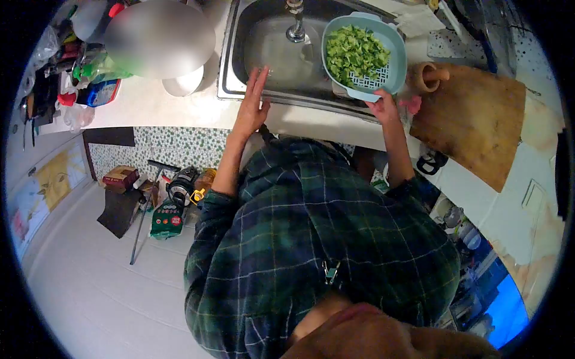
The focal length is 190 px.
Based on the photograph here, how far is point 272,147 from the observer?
44.3 cm

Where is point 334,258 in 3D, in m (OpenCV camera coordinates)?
(0.051, 0.093, 0.186)

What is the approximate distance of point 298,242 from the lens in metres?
0.22

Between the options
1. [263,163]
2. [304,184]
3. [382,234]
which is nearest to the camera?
[382,234]

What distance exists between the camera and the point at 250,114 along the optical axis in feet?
1.23

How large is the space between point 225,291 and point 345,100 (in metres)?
0.68

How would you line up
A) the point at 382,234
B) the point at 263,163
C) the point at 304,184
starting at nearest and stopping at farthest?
the point at 382,234 → the point at 304,184 → the point at 263,163

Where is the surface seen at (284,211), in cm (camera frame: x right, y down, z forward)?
(-0.6, 5.2, 26.1)

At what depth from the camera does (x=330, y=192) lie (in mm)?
273

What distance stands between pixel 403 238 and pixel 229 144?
0.37 meters

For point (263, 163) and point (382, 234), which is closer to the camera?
point (382, 234)

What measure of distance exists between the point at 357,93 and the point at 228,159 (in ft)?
1.21

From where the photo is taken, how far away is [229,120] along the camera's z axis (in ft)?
1.68

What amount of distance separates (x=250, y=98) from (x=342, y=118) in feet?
1.13

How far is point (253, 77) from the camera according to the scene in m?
0.38

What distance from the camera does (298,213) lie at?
25.3 cm

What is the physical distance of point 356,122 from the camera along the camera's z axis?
0.59 metres

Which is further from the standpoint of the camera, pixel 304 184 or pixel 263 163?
pixel 263 163

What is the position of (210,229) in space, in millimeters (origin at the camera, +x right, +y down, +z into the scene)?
(-141, 98, 300)

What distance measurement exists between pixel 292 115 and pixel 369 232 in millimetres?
445

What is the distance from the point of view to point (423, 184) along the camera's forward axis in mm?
1256

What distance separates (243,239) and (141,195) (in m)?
1.53

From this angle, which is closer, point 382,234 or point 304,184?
point 382,234
